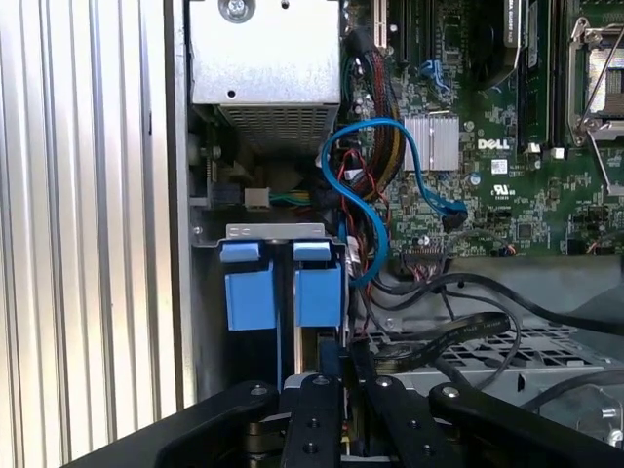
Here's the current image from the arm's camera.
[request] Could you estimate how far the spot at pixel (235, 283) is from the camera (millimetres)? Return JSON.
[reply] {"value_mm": 176}
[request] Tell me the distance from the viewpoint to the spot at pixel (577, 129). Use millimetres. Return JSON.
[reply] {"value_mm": 320}
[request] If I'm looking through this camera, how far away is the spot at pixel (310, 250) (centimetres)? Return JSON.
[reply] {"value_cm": 17.3}
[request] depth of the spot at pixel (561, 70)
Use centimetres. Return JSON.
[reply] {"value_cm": 30.4}
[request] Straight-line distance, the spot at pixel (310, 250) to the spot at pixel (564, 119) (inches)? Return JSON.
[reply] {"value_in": 10.3}
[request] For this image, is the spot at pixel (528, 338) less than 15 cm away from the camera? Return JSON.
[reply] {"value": false}
